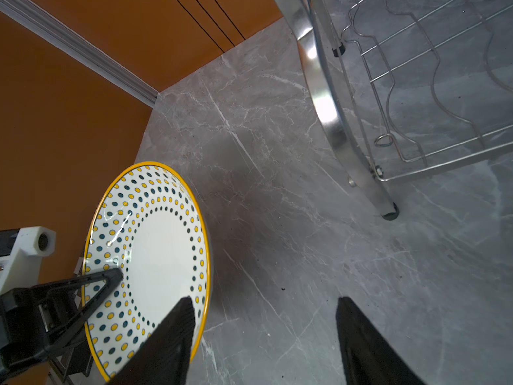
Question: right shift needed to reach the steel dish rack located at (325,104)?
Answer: yes

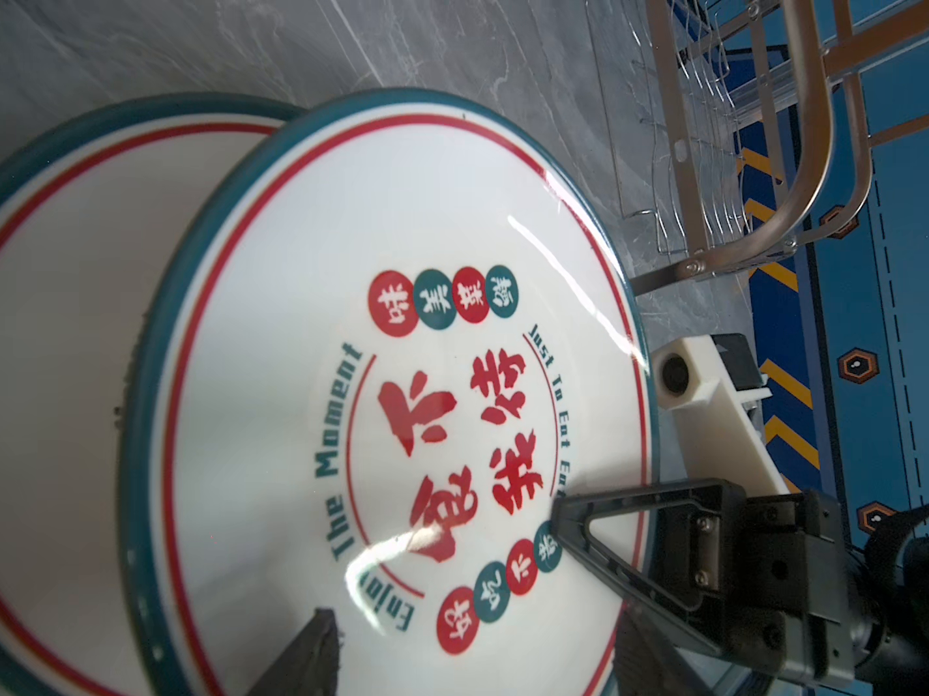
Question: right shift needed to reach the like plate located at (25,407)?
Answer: no

